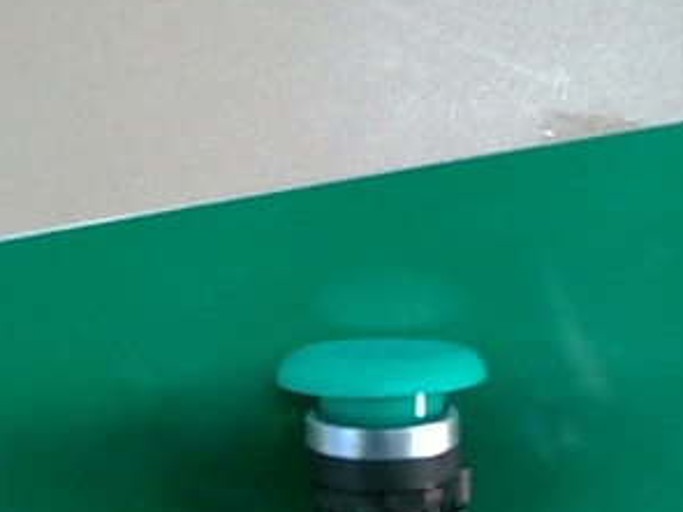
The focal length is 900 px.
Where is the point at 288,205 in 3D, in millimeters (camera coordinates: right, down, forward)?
(-10, -10, 182)

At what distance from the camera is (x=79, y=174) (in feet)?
0.864

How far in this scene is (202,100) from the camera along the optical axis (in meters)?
0.260

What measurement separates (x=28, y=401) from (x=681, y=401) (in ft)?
0.439

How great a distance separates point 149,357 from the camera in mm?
185

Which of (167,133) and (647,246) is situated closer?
(647,246)

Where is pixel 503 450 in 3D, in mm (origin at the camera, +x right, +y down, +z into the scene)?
(33, 40, 178)

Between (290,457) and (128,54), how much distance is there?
0.135 metres

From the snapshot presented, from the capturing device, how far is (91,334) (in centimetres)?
18.7

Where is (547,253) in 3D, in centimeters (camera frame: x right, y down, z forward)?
(4.1, 0.0, 17.7)

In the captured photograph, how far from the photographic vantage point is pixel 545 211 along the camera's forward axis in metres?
0.177

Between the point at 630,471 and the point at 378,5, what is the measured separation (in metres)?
0.146

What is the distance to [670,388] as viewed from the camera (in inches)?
6.89

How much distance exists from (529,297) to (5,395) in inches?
4.30

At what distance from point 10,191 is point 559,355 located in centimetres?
16.8

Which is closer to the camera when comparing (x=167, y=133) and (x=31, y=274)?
(x=31, y=274)

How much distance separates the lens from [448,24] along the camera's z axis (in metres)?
0.252

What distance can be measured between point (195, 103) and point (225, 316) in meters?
0.095

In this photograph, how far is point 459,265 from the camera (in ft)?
0.587

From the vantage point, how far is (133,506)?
186 mm

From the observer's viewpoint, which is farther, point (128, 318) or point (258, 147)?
point (258, 147)
